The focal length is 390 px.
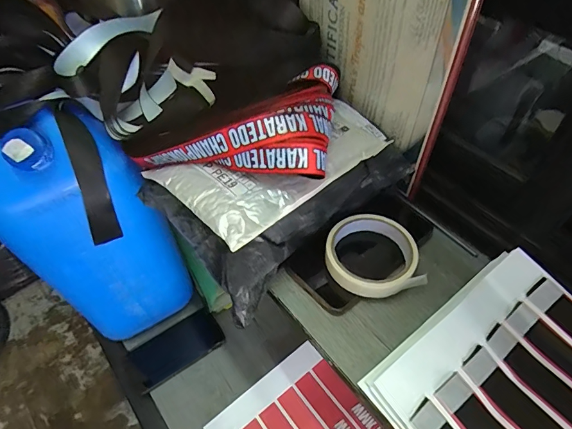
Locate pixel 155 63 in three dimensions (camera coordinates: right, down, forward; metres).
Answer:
(-0.155, -0.179, 0.466)

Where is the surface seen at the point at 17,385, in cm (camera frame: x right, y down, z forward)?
(-97.2, 61.8, 142.5)

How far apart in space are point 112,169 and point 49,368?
138.4cm

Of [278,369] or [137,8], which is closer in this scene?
[137,8]

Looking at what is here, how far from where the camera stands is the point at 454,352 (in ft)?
1.100

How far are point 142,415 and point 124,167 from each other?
40.6 centimetres

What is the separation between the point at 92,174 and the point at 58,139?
48mm

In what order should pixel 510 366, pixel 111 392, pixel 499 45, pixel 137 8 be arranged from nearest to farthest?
pixel 510 366, pixel 499 45, pixel 137 8, pixel 111 392

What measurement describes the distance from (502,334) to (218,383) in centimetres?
44.2

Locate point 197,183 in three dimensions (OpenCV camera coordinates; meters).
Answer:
(-0.080, -0.028, 0.358)

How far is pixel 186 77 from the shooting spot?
0.428 metres

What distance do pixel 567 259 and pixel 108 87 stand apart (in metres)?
0.563

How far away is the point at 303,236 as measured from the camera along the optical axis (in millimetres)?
411

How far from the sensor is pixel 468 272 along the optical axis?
1.354 ft

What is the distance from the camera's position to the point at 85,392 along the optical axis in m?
1.377

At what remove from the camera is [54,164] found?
0.401 meters

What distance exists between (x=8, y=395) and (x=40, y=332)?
237 millimetres

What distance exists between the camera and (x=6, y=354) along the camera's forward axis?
1.499m

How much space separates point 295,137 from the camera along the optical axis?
0.321 meters

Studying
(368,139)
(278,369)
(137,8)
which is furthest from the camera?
(278,369)

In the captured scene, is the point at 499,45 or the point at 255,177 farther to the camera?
the point at 499,45

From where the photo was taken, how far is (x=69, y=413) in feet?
4.460
